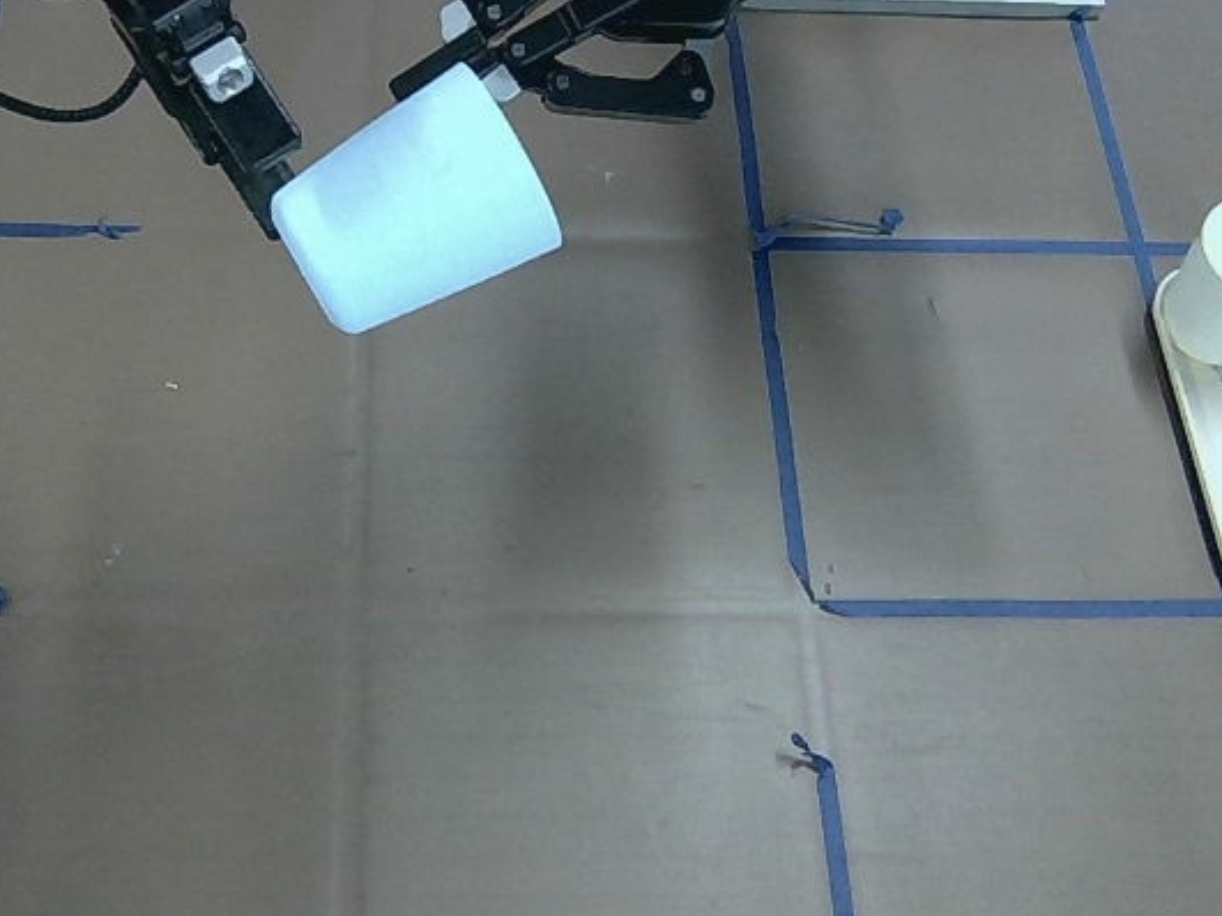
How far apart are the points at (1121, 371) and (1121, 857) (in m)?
0.288
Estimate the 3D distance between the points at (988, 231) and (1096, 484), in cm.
17.5
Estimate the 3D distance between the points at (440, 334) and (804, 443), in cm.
21.8
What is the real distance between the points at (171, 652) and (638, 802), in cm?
25.2
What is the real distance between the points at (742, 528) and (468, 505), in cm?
15.2
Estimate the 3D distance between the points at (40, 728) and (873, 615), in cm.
44.0
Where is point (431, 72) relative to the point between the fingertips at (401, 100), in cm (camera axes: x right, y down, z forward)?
1.1, -0.9, -0.6
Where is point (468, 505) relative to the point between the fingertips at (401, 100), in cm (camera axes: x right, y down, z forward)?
2.0, 17.1, 31.4
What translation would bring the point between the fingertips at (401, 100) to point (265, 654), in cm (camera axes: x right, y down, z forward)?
-8.5, 24.5, 26.3
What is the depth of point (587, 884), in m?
0.790
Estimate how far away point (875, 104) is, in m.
1.037
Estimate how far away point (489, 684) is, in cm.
84.0
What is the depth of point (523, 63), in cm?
56.0
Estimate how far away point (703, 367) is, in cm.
93.9
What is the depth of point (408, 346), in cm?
93.6
